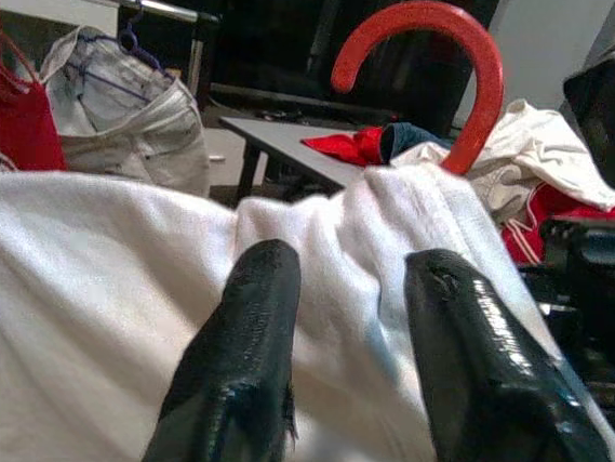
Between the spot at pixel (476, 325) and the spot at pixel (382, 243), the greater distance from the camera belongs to the spot at pixel (382, 243).
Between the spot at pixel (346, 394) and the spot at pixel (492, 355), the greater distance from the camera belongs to the spot at pixel (346, 394).
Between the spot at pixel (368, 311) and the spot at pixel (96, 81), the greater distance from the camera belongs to the spot at pixel (96, 81).
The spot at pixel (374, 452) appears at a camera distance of 11.1cm.
